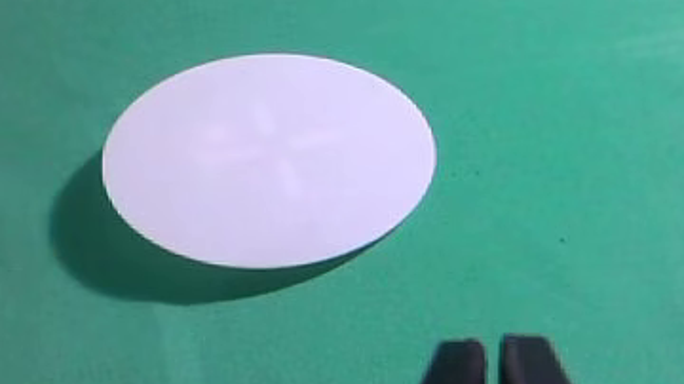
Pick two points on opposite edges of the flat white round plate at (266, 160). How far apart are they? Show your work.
Real size ≈ 11.8 cm
Edges: (103, 160), (436, 160)
Size in the image = 436 − 103 = 333 px
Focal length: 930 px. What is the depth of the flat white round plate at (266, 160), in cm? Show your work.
Distance = focal length × real size / size in the image = 930 × 11.8 / 333 = 33.0 cm
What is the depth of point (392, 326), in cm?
28.9
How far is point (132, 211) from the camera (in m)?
0.32
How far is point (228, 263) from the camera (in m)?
0.30
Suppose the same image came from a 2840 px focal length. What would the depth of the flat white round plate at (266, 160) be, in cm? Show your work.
Distance = focal length × real size / size in the image = 2840 × 11.8 / 333 = 100.6 cm
